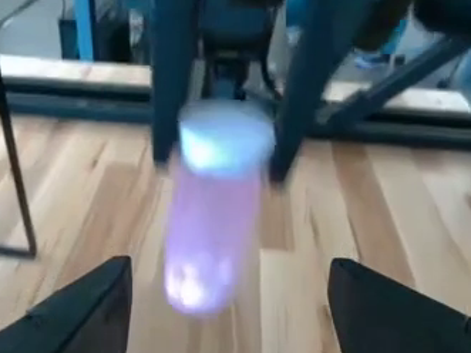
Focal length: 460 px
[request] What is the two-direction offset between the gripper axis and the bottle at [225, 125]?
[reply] left by 3 millimetres, up by 32 millimetres
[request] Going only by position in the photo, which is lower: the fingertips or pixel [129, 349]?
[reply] pixel [129, 349]
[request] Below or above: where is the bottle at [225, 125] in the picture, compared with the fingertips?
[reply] above
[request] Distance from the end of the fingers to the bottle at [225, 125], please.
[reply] 42 millimetres
